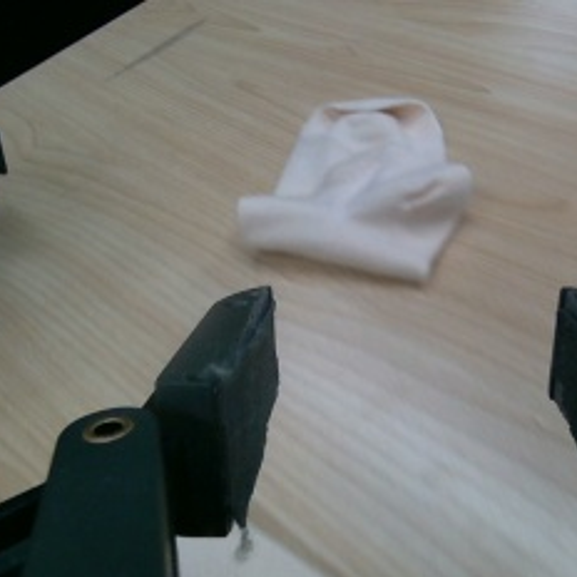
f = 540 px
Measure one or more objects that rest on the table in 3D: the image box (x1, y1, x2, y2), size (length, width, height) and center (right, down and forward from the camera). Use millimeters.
- white cloth: [239, 99, 473, 281]; [105, 92, 24]; [37, -53, 246] mm

